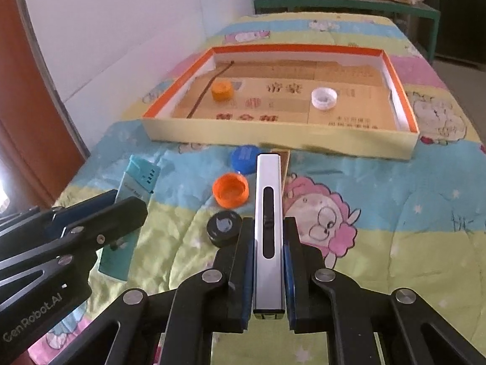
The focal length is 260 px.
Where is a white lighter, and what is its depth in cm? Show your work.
Location: (270, 219)
Edges: (254, 236), (282, 236)
Size in pixels = 282 - 254 = 28 px
Actual size ~ 1.2 cm
Depth = focal length * actual size / size in pixels = 260 * 1.2 / 28 = 11.1 cm
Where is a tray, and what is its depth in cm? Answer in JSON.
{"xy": [275, 133], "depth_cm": 24.6}
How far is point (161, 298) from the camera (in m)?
0.070
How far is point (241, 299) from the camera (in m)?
0.071
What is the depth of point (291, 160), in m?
0.246
